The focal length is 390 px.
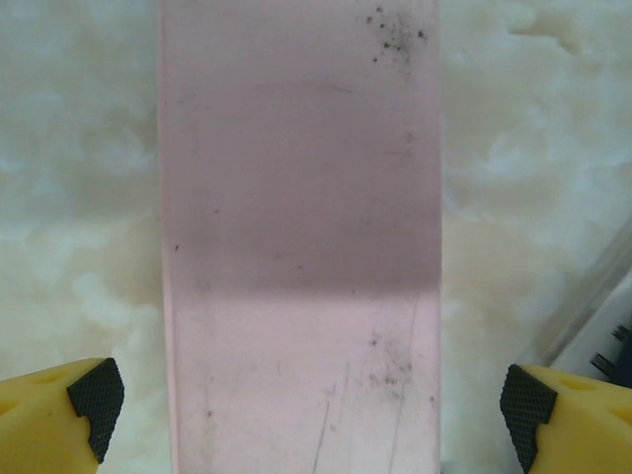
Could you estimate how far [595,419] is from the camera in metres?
0.07

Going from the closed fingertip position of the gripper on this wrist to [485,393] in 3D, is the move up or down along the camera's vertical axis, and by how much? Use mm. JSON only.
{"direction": "down", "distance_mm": 28}

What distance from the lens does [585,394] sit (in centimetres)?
7.3

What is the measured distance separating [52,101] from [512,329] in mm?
198

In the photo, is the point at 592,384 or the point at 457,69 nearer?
the point at 592,384

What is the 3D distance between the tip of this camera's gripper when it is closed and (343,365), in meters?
0.03

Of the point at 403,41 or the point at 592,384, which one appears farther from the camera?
the point at 403,41

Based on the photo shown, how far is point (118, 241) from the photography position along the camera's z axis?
146mm

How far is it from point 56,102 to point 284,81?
0.298 ft

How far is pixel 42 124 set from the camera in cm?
14.3

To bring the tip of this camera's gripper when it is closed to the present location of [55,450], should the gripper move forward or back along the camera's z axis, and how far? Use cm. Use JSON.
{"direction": "back", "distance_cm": 2.2}

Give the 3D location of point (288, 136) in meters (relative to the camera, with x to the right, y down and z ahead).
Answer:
(-0.006, -0.031, 0.116)

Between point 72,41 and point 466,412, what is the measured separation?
20.8 cm

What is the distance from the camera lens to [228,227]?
116 millimetres

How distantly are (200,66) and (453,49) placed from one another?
0.318 ft

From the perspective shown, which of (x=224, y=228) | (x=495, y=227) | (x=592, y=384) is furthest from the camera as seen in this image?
(x=495, y=227)

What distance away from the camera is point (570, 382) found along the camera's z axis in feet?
0.26

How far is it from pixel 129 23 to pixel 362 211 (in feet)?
0.37

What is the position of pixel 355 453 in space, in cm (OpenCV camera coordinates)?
(1.4, 6.7, 12.1)

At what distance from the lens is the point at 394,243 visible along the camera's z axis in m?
0.12

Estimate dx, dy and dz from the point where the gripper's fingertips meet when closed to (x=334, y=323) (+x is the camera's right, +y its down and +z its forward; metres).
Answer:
(0.007, -0.009, 0.025)

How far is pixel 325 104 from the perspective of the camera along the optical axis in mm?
117

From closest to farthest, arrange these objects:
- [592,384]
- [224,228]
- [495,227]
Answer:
[592,384] < [224,228] < [495,227]

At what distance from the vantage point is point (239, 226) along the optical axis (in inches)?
4.57

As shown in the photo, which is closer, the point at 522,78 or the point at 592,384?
the point at 592,384

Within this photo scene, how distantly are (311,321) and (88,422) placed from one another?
6.2cm

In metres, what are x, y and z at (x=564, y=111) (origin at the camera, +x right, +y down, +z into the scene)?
(0.101, -0.051, 0.152)
